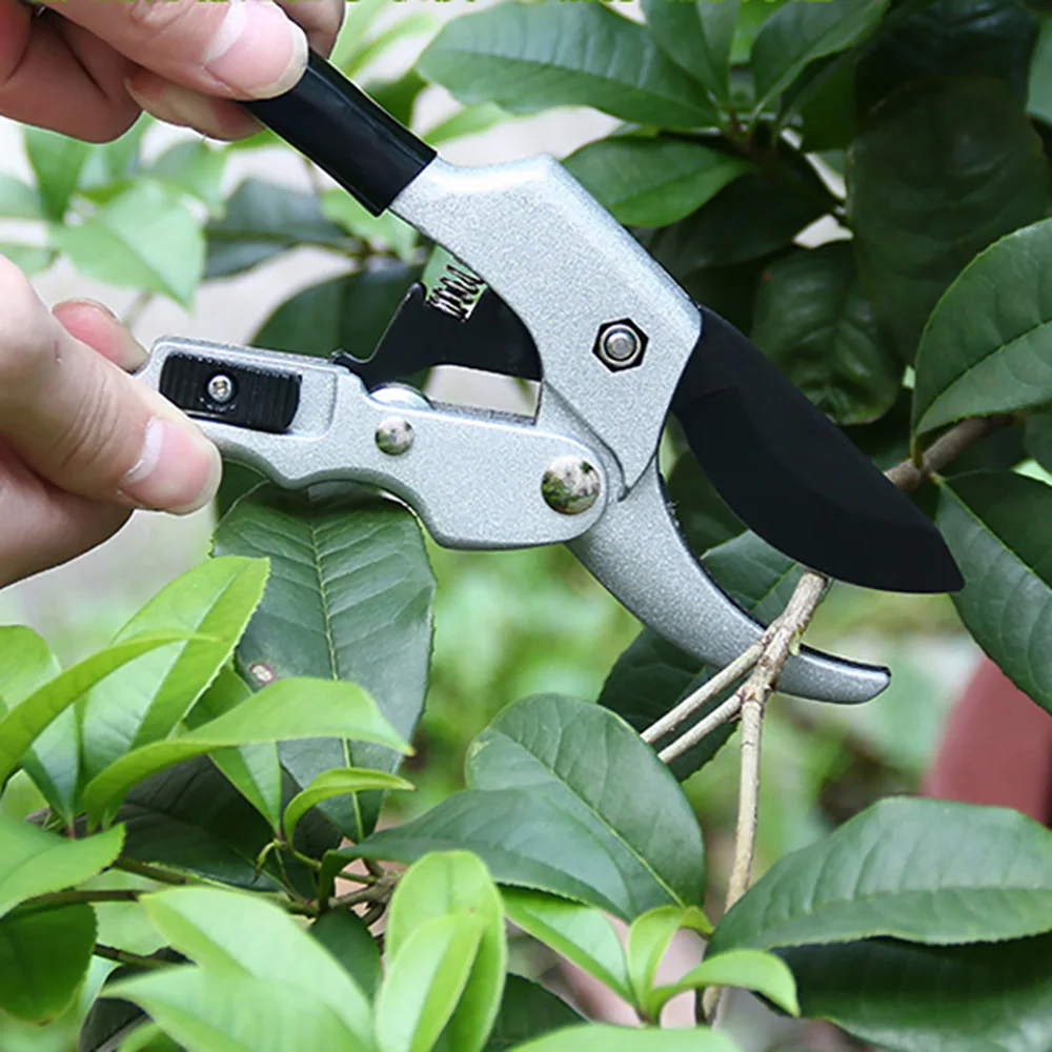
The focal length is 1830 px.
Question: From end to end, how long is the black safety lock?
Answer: 24 mm

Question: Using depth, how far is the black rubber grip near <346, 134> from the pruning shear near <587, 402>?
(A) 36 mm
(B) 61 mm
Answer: (B)

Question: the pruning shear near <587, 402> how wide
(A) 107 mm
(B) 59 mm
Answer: (B)

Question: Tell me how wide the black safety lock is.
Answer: 10 mm

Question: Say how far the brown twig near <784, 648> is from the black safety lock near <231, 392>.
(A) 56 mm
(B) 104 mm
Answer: (B)

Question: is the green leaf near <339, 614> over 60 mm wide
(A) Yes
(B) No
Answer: (B)

